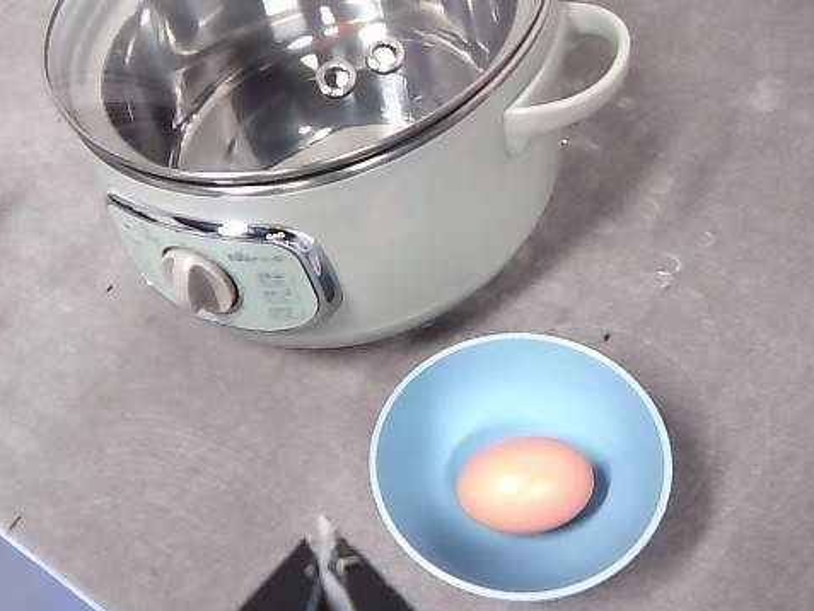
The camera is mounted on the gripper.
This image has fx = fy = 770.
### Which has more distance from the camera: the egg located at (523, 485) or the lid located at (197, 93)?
Probably the lid.

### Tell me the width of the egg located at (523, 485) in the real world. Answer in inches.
roughly 2.3in

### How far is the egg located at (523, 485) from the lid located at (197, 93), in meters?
roughly 0.284m

